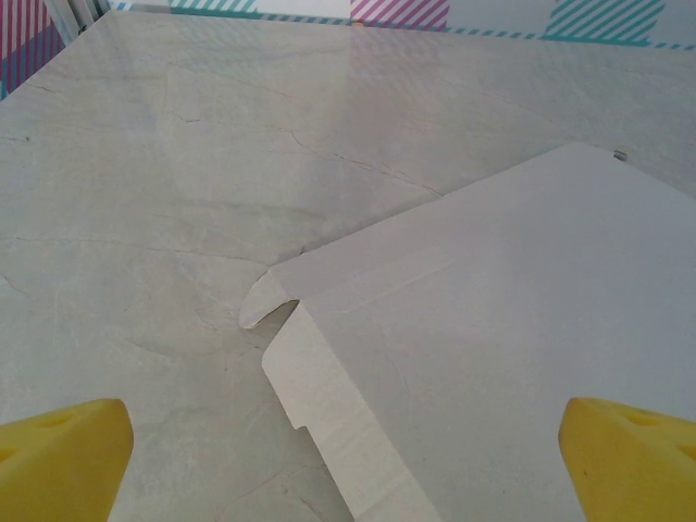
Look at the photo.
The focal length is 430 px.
Tell me how much farther the gripper must advance to line up with the thin white cardboard paper box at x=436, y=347. Reply in plain English.

The thin white cardboard paper box lies ahead of the gripper tips, along the gripper axis, by 0.070 m.

For the next grasp on the thin white cardboard paper box, shift left or shift right? Reply in plain English.

With the gripper as reference, the thin white cardboard paper box sits to the right.

